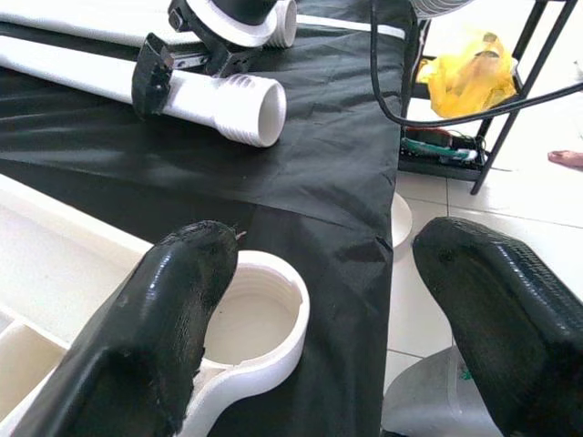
Question: Which is closer to the camera if you compare the point at x=332, y=378 and the point at x=323, y=52? Format: JSON
Answer: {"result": "point at x=332, y=378"}

Question: What is the Euclidean distance between the point at x=500, y=146 and the point at x=226, y=197 (cm)? Format: JSON
Answer: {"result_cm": 84.9}

Question: Report the depth value at the point at x=500, y=146. Measure in cm. Format: JSON
Answer: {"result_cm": 89.3}

Question: What's nearer the camera in this picture, the point at x=154, y=50 or the point at x=180, y=296? Format: JSON
Answer: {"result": "point at x=180, y=296"}

Question: Estimate how far from the lens the point at x=479, y=88 is. Measure in cm. Format: JSON
Answer: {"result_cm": 83.2}

Question: Estimate how far from the lens the point at x=226, y=197 is. Measure in cm. Format: JSON
Answer: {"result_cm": 27.1}

